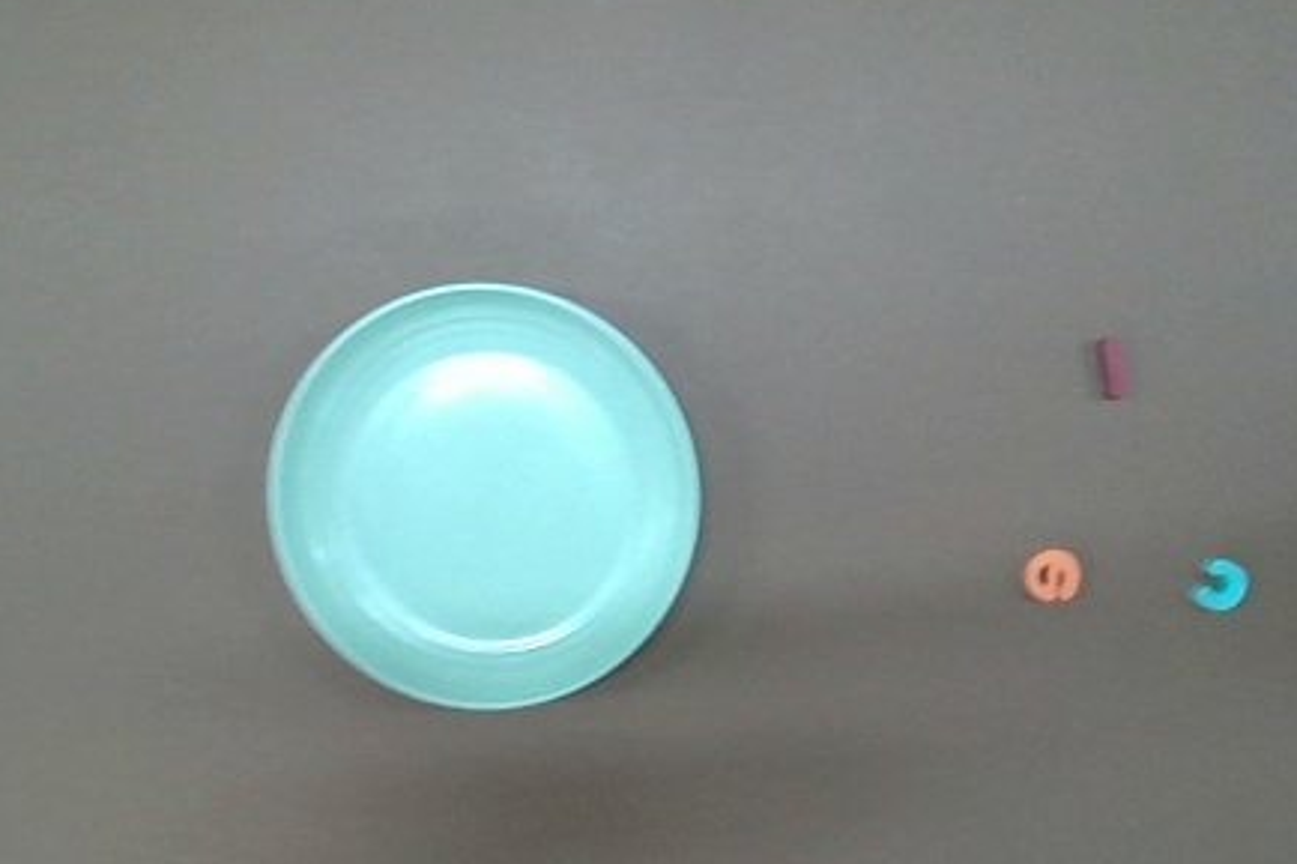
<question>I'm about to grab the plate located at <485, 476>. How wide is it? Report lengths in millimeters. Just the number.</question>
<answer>198</answer>
